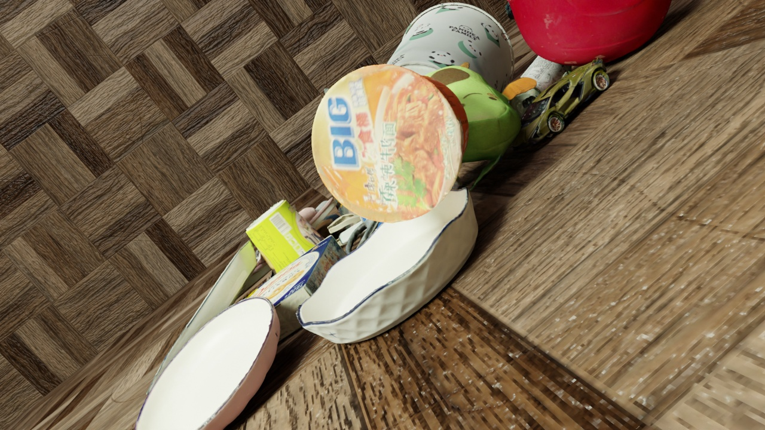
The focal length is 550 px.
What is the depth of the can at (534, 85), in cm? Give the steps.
Edges: (562, 64), (515, 110)
True size ≈ 9.4 cm
Apparent size = sqrt((562 - 515)^2 + (110 - 64)^2) = 66 px
Depth = focal length * true size / apparent size = 550 * 9.4 / 66 = 78.3 cm
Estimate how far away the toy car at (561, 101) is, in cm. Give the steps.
Edges: (512, 146), (603, 61)
True size ≈ 15.1 cm
Apparent size = sqrt((603 - 512)^2 + (146 - 61)^2) = 125 px
Depth = focal length * true size / apparent size = 550 * 15.1 / 125 = 66.4 cm
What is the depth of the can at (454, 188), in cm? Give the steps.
Edges: (362, 221), (459, 183)
True size ≈ 13.8 cm
Apparent size = sqrt((459 - 362)^2 + (221 - 183)^2) = 104 px
Depth = focal length * true size / apparent size = 550 * 13.8 / 104 = 73.0 cm
